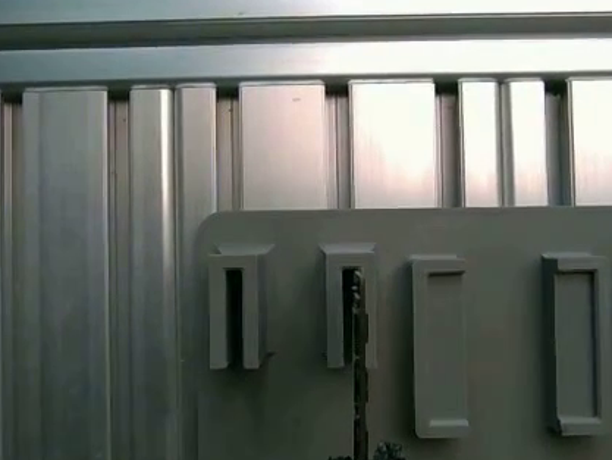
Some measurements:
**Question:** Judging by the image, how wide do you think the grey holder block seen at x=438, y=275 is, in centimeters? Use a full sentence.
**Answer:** A grasp on the grey holder block seen at x=438, y=275 requires a jaw opening of about 1.8 centimeters.

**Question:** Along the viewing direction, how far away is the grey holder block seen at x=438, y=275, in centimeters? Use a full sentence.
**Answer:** The distance between the lens and the grey holder block seen at x=438, y=275 is 19.2 centimeters.

